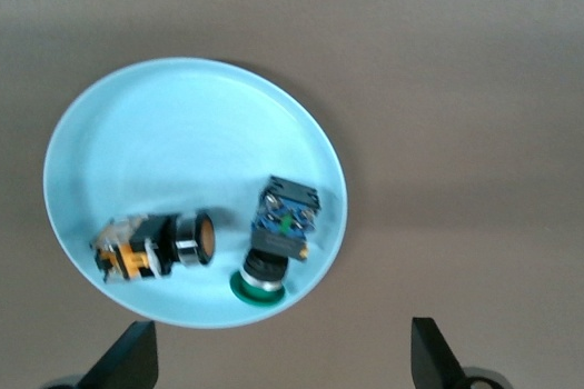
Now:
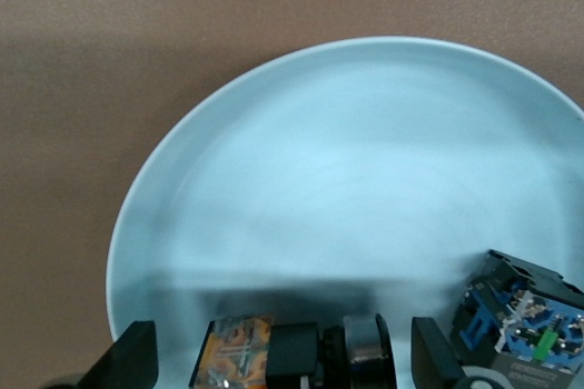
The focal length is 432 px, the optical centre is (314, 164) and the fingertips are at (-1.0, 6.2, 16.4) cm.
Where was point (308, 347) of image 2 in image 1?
[156, 226]
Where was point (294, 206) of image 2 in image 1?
[155, 145]
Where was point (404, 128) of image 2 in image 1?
[212, 105]
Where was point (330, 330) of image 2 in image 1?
[173, 219]
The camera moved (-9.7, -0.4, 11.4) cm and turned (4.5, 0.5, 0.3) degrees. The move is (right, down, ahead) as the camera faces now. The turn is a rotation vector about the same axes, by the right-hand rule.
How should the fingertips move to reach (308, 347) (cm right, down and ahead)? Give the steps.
Same point in image 1: (156, 226)
Lens distortion: small
Without the rotation = (156, 226) rotated by (-4.5, -0.5, -0.3) degrees = (150, 262)
Disparity in x = 150 − 308 = -158 px
Pixels from centre = 150 − 314 = -164 px
Depth = (focal length × move right − pixels from centre × move ahead) ÷ disparity = (432 × (-9.7) − (-164) × 11.4) ÷ (-158) = (-4190.4 − (-1869.6)) ÷ (-158) = -2320.8 ÷ (-158) = 14.7 cm
Right of the camera = (x − centre x) × depth ÷ focal length = (308 − 314) × 14.7 ÷ 432 = -0.2 cm
Down from the camera = (y − centre y) × depth ÷ focal length = (347 − 164) × 14.7 ÷ 432 = 6.2 cm
From the fingertips = (right, down, depth) − fingertips = (-0.2, 6.2, 14.7) − (-1.0, 6.2, 16.4) = (0.8, 0.0, -1.7) cm
Between the fingers? yes
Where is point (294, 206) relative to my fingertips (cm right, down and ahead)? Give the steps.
Same point in image 1: (155, 145)
Lens distortion: small
Without the rotation = (155, 145) rotated by (-4.5, -0.5, -0.3) degrees = (151, 180)
Disparity in x = 151 − 294 = -143 px
Pixels from centre = 151 − 314 = -163 px
Depth = (focal length × move right − pixels from centre × move ahead) ÷ disparity = (432 × (-9.7) − (-163) × 11.4) ÷ (-143) = (-4190.4 − (-1858.2)) ÷ (-143) = -2332.2 ÷ (-143) = 16.3 cm
Right of the camera = (x − centre x) × depth ÷ focal length = (294 − 314) × 16.3 ÷ 432 = -0.8 cm
Down from the camera = (y − centre y) × depth ÷ focal length = (206 − 164) × 16.3 ÷ 432 = 1.6 cm
From the fingertips = (right, down, depth) − fingertips = (-0.8, 1.6, 16.3) − (-1.0, 6.2, 16.4) = (0.2, -4.6, -0.1) cm
Between the fingers? no
